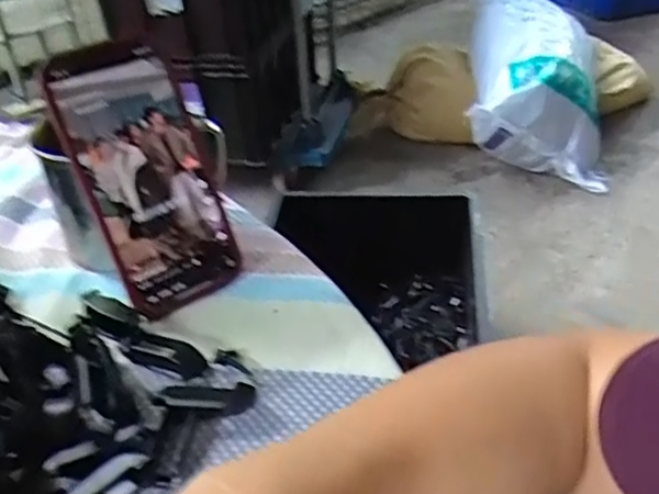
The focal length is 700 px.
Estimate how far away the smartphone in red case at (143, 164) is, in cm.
41.9
